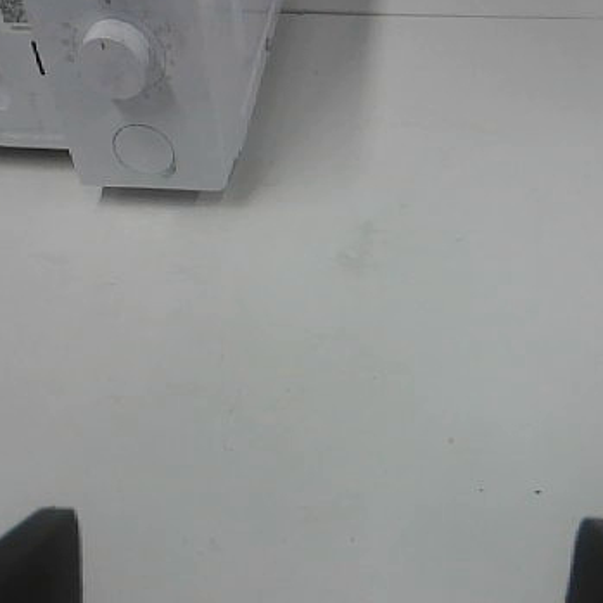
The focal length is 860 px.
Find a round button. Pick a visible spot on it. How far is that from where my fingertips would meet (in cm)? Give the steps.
Where the fingertips would meet: at (332, 573), depth ~ 12.0 cm
Round button: at (142, 147), depth ~ 50.8 cm
Ahead = object depth - fingertip depth = 50.8 - 12.0 = 38.8 cm
Right of the fingertips ~ -11.1 cm
Down from the fingertips ~ -15.0 cm
Total distance = sqrt(ahead**2 + right**2 + down**2) = sqrt(38.8**2 + (-11.1)**2 + (-15.0)**2) = 43.1 cm
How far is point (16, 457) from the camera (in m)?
0.424
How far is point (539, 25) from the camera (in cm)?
66.7
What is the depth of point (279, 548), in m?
0.388
